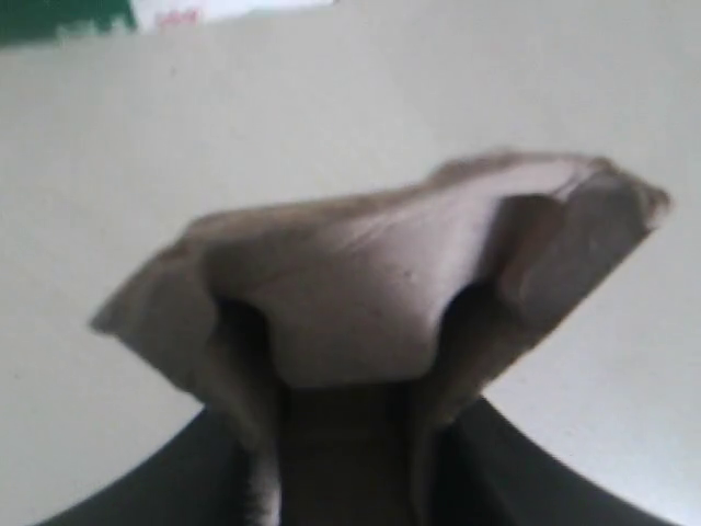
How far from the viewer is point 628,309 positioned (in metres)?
0.249

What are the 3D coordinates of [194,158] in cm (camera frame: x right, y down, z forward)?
(-5.2, -2.8, 18.3)

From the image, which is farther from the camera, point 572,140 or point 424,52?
point 572,140

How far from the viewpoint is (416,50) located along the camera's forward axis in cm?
19.2

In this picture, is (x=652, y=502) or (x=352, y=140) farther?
(x=652, y=502)

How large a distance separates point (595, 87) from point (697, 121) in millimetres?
54

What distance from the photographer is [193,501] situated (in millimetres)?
61

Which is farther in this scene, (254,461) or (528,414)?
(528,414)

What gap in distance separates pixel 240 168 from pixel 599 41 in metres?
0.145

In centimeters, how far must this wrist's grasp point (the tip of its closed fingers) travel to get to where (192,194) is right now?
9.7

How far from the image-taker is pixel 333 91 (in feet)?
0.620

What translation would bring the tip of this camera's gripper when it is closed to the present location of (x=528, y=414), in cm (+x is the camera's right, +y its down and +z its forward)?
(8.3, 4.8, 13.0)

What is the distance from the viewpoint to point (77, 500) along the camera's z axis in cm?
20.2

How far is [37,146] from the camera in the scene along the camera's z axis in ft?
0.557

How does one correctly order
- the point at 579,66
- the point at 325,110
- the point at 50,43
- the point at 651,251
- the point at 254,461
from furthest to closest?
the point at 651,251 > the point at 579,66 > the point at 325,110 > the point at 50,43 > the point at 254,461

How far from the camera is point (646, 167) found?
0.231 m

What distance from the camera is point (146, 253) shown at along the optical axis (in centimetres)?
18.8

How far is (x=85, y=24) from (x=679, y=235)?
0.807 ft

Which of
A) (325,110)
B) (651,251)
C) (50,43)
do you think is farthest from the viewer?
(651,251)

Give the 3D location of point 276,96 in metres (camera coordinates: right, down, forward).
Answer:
(-0.025, -0.049, 0.184)

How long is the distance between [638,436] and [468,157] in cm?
17.4

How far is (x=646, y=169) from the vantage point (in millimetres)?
232

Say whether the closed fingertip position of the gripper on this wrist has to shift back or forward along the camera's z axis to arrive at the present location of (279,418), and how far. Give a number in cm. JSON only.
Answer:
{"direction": "back", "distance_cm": 3.3}

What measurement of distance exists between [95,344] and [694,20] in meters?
0.260

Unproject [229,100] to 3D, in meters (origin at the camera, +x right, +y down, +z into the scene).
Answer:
(-0.040, -0.047, 0.181)

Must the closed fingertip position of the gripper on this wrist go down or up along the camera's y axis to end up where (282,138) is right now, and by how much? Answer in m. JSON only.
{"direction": "up", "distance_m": 0.068}

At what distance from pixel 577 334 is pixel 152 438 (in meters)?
0.185
